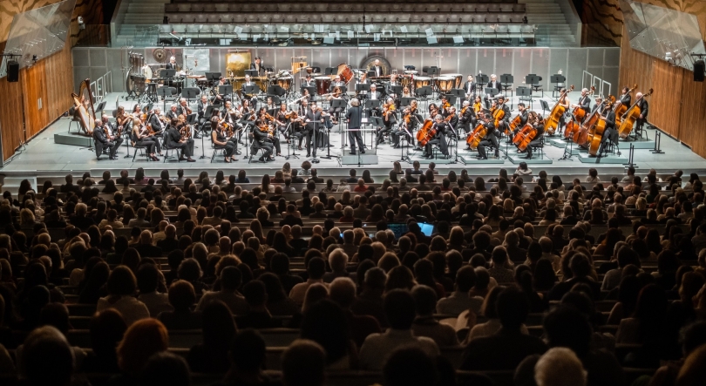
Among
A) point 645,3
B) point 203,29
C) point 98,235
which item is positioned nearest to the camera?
point 98,235

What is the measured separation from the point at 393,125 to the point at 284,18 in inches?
464

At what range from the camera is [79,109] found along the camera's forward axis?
22.9 m

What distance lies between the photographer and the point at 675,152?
2250 cm

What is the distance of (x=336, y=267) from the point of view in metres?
8.24

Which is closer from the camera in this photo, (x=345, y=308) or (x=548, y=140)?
(x=345, y=308)

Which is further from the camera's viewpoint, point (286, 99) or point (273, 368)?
point (286, 99)

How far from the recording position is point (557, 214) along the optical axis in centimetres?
1305

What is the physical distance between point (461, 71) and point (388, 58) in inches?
108

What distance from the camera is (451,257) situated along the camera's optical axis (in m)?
8.56

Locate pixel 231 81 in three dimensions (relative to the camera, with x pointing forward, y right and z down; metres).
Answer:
(28.34, -4.02, -3.68)

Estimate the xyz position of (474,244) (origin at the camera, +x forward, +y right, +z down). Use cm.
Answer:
(1001, 142, 60)

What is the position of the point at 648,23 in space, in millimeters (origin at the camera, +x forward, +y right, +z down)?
(24703, 8517, -4892)

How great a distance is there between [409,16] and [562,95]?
40.6ft

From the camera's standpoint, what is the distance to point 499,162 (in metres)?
20.8

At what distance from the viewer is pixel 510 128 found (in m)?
21.2

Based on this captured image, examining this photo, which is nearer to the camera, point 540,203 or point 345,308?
point 345,308

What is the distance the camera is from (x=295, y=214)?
12.4m

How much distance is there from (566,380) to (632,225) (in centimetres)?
873

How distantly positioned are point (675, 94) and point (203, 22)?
1748cm

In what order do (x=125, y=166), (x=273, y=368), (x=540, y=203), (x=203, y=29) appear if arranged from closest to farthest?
(x=273, y=368) < (x=540, y=203) < (x=125, y=166) < (x=203, y=29)

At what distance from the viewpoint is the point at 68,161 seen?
21.1 meters

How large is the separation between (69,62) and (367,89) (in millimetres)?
11244
